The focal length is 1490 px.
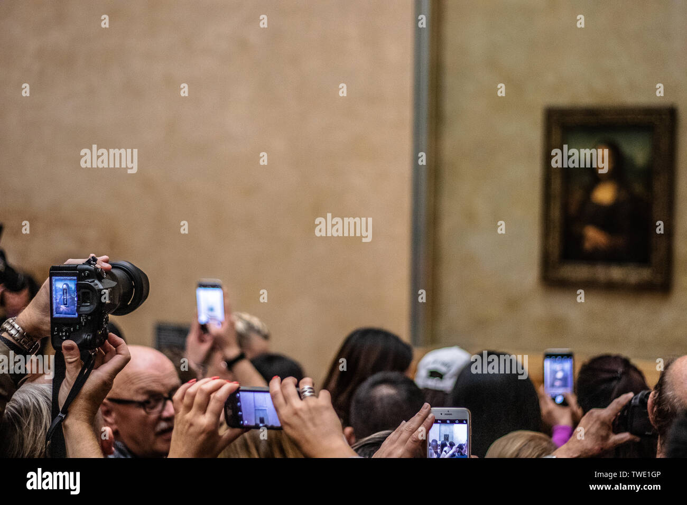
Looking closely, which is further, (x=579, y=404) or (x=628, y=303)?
(x=628, y=303)

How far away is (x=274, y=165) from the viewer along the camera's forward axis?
1483 centimetres

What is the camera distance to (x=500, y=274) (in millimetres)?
14148

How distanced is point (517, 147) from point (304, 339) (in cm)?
281

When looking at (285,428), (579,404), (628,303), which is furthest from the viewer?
(628,303)

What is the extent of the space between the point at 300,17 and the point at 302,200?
1.78 m

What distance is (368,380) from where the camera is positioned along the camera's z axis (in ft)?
19.2

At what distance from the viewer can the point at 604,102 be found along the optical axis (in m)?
13.5

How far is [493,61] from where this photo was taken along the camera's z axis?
14.0m

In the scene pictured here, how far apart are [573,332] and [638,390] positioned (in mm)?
8138

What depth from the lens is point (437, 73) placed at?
47.0 feet

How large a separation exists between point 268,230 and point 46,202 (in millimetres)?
2395

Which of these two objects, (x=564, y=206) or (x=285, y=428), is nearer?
(x=285, y=428)

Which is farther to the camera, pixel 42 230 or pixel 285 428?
pixel 42 230

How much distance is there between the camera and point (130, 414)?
5.32 metres

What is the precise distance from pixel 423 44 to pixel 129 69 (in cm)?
317

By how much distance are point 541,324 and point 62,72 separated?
5.57 metres

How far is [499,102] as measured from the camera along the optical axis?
552 inches

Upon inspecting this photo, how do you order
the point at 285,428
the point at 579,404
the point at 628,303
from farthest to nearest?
the point at 628,303
the point at 579,404
the point at 285,428

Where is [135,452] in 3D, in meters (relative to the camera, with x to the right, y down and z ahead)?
(-0.74, 0.71, 5.32)

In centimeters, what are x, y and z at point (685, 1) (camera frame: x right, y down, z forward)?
(300, -220, 1309)

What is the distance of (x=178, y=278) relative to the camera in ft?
50.1

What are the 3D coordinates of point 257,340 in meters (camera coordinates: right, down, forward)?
(-0.54, 0.55, 9.36)
